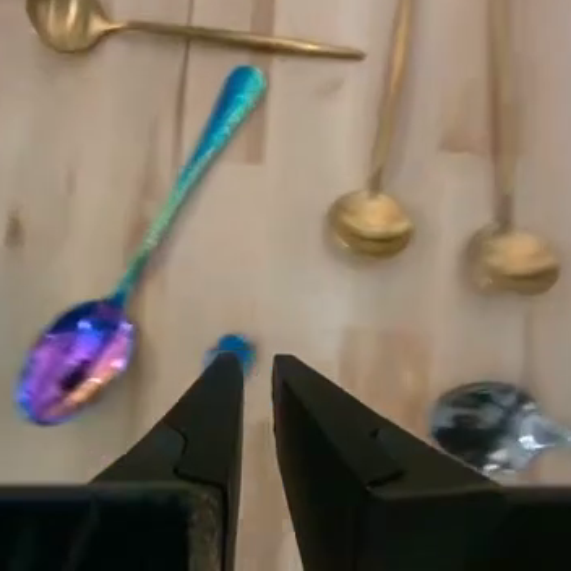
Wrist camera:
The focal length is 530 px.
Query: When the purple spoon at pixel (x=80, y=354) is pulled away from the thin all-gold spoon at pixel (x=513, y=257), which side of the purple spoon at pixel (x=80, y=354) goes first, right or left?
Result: left
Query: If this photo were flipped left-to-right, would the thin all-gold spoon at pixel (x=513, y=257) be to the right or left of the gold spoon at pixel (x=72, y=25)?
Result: left
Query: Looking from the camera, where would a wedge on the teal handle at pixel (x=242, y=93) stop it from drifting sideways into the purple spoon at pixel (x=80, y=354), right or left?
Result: left
